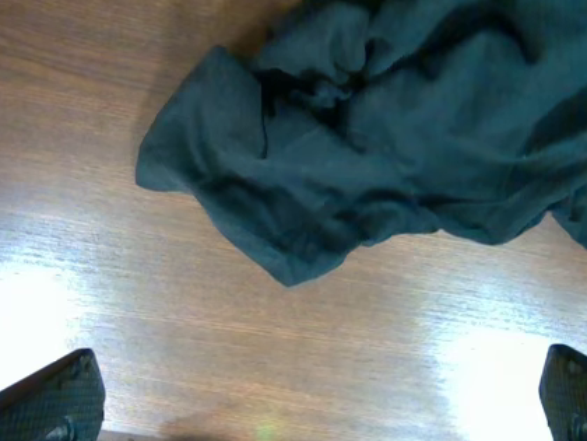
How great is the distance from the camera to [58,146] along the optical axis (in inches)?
13.35

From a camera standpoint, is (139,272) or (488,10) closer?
(488,10)

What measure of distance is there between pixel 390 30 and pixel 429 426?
336mm

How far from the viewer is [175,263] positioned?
1.197 feet

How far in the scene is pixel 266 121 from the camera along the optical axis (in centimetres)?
27.1

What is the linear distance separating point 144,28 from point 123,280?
191 mm

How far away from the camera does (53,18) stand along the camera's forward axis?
1.021 feet

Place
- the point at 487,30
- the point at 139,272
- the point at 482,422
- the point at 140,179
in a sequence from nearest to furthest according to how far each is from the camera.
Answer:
the point at 487,30 → the point at 140,179 → the point at 139,272 → the point at 482,422

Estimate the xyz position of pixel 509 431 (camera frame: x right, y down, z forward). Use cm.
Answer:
(19.8, 19.3, 40.3)

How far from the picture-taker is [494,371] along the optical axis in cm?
38.3

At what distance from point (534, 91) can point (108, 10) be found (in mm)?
286

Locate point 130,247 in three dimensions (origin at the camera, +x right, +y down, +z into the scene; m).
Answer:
(-0.126, 0.020, 0.362)

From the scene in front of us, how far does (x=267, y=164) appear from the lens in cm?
31.0

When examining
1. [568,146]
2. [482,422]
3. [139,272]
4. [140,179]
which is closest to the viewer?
[568,146]

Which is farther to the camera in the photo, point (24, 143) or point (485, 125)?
point (24, 143)

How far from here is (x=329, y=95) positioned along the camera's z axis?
281mm

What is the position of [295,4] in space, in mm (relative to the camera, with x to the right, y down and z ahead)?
(2, -143, 299)

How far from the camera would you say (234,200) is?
0.32 metres

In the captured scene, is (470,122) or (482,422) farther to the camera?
(482,422)

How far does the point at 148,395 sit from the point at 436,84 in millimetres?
346

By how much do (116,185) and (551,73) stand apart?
0.31 m

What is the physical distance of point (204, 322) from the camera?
38.1cm

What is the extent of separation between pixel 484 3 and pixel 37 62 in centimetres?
30.2
